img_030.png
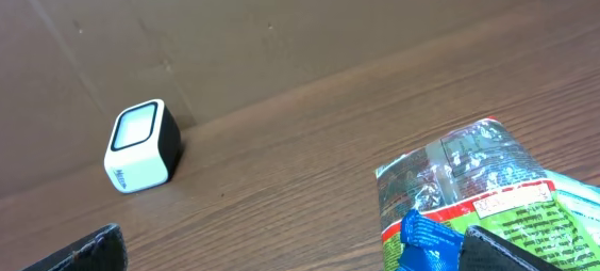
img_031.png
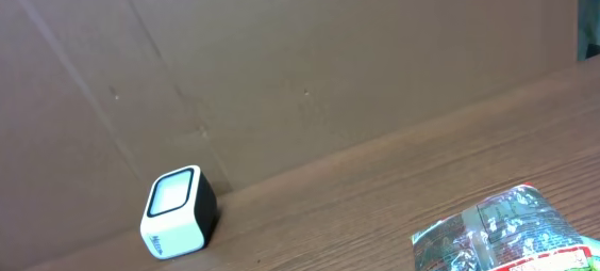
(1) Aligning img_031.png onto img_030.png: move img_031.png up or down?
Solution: up
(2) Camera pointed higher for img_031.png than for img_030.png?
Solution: yes
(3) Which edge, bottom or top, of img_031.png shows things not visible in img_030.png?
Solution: top
